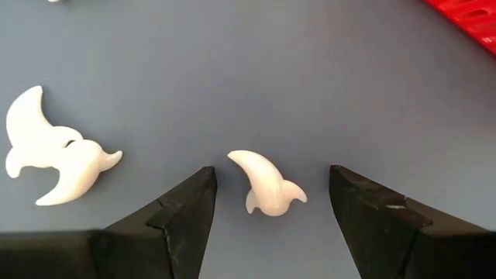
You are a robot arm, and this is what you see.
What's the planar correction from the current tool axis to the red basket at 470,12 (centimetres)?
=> In the gripper's own frame, pointing the fingers straight at the red basket at 470,12 calls for a shift of 7.4 cm to the right and 6.7 cm up.
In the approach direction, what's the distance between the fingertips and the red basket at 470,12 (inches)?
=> 0.4 in ahead.
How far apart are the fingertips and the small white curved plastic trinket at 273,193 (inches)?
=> Something like 0.4 in.
